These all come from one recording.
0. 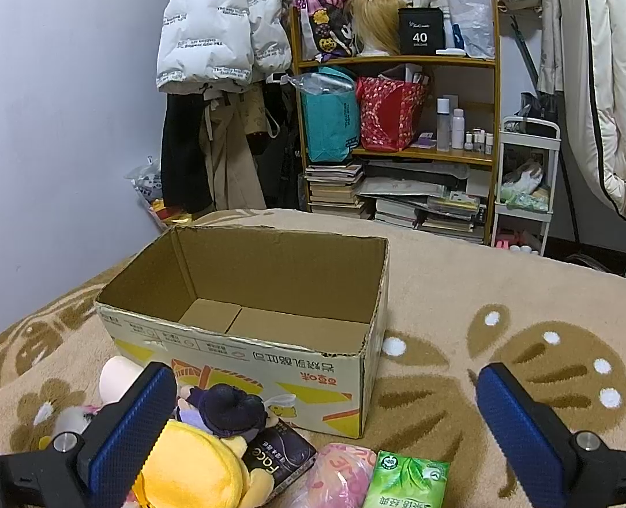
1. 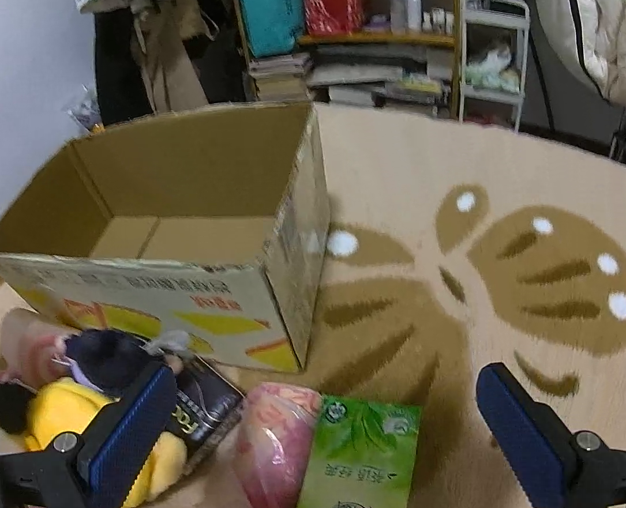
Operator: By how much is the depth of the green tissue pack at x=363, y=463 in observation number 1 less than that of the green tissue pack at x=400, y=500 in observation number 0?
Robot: 4.0 cm.
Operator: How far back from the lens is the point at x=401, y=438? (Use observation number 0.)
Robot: Around 26.1 cm.
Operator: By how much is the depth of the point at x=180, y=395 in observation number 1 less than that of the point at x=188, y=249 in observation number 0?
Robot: 20.1 cm.
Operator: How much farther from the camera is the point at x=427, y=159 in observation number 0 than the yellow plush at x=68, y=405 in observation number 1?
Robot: 96.7 cm.
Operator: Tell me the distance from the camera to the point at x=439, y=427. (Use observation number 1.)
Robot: Around 18.0 cm.
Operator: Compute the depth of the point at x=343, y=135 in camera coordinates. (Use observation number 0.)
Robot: Around 115.8 cm.
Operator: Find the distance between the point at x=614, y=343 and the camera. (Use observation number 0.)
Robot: Around 29.2 cm.
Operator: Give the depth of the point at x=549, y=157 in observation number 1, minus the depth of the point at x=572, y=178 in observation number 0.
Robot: -70.3 cm.
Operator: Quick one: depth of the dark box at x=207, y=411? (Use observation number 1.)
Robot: Around 18.8 cm.
